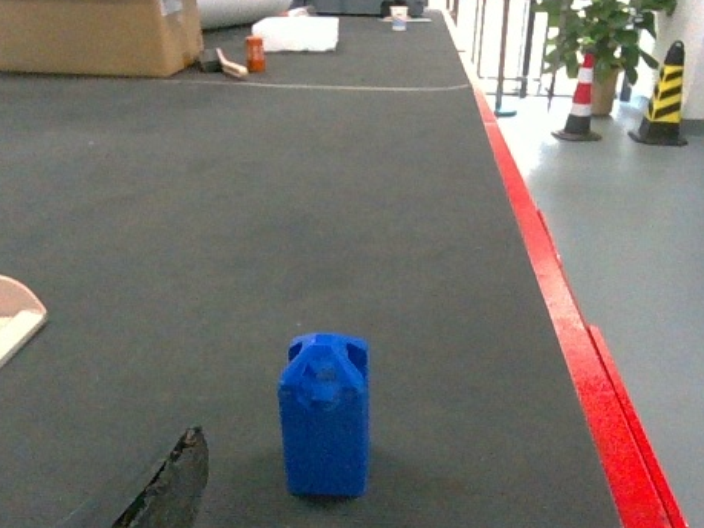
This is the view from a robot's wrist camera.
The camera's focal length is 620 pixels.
- Euclidean distance the surface at <560, 442> to the surface at <305, 45>: 1722 mm
- distance camera to the surface at <474, 507>: 349 mm
- real distance the surface at <189, 226> to the surface at <138, 126>: 482 mm
- the surface at <138, 126> depth (from camera): 1137 mm
- depth difference (the surface at <305, 45> farther than the surface at <411, 149>): 888 mm
- camera range to the surface at <189, 226>: 743 mm
- the surface at <407, 163> depth estimate: 950 mm
